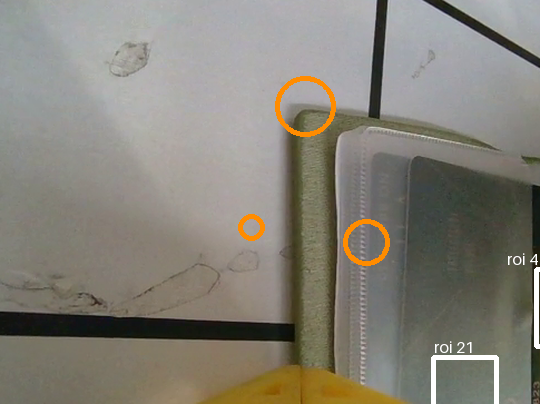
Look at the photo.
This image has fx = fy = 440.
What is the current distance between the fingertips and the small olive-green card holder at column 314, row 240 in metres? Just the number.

0.03

